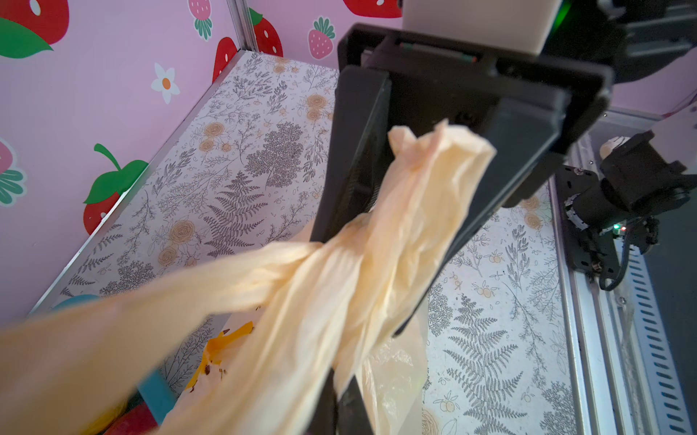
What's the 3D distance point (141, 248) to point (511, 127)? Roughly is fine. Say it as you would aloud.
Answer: forty-eight centimetres
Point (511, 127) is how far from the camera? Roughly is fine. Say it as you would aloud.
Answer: eight centimetres
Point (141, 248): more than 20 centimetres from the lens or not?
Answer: yes
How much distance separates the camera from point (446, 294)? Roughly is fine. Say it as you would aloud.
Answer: thirty-six centimetres
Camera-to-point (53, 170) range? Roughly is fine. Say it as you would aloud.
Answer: thirty-four centimetres
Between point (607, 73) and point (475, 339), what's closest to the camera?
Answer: point (607, 73)
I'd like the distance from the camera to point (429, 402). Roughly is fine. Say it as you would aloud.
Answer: thirty centimetres
